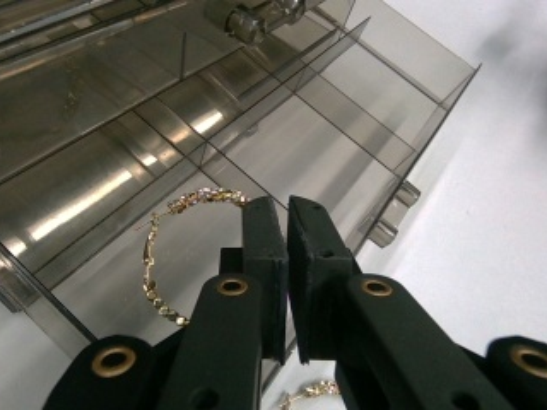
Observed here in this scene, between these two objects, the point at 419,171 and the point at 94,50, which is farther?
the point at 419,171

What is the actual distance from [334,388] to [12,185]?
0.558 ft

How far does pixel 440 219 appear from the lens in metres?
0.226

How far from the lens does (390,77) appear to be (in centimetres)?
29.2

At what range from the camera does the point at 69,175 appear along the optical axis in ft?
0.573

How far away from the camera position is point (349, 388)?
7.2cm

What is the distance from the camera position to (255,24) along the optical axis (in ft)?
0.401

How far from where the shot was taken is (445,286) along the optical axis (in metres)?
0.201

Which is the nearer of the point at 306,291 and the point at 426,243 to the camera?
the point at 306,291

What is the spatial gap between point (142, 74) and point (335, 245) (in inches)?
2.95

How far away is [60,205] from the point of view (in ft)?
0.543

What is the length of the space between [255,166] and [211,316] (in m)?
0.153

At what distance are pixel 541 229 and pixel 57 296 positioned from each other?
0.275 meters

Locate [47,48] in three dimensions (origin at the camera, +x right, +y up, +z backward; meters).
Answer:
(-0.049, 0.034, -0.077)

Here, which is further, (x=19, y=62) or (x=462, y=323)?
(x=462, y=323)

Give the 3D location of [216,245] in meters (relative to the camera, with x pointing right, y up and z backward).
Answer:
(-0.028, -0.019, -0.178)

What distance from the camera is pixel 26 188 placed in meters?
0.165

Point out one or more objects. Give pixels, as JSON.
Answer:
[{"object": "thin gold chain bracelet", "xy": [164, 257]}]
